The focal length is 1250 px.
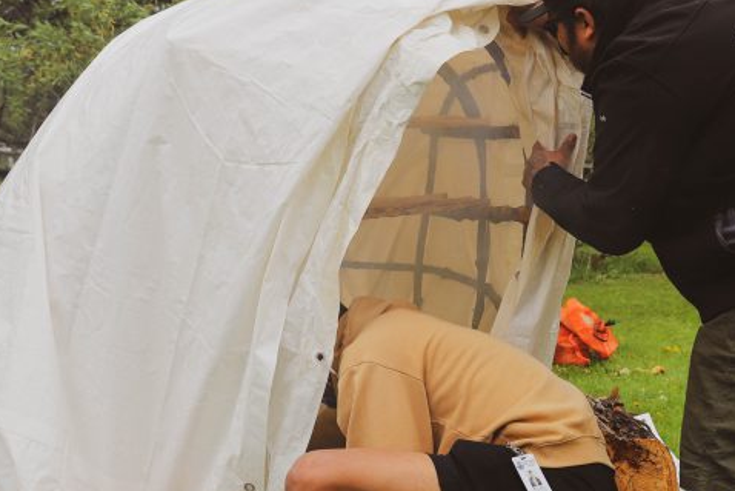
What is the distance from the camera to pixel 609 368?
7.27 m

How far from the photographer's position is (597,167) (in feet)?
9.95

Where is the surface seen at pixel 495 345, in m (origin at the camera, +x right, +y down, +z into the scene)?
(0.33, 0.26, 3.23)

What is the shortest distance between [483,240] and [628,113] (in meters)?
1.68

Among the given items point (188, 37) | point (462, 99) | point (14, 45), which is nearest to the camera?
point (188, 37)

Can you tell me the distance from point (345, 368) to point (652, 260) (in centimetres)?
977

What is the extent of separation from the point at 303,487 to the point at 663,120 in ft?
3.97

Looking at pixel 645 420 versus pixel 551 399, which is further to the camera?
pixel 645 420

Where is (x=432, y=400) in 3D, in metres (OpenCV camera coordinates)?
(0.17, 0.39, 3.14)

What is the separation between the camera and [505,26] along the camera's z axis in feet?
12.9

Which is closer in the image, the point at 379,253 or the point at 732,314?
the point at 732,314

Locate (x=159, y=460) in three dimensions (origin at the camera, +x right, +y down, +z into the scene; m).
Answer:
(-0.60, 0.63, 3.64)

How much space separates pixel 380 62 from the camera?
3.48m

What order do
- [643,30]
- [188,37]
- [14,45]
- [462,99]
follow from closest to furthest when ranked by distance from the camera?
[643,30]
[188,37]
[462,99]
[14,45]

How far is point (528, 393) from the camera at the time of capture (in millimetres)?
3090

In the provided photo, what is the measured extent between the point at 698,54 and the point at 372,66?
3.12ft

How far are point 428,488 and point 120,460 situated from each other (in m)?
1.20

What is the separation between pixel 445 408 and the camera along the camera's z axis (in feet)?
10.3

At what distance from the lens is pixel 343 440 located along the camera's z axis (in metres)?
3.95

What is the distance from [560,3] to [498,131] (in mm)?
1298

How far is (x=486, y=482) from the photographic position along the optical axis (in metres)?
2.91

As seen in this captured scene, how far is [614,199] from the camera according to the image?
297 centimetres

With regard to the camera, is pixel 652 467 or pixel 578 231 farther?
pixel 652 467
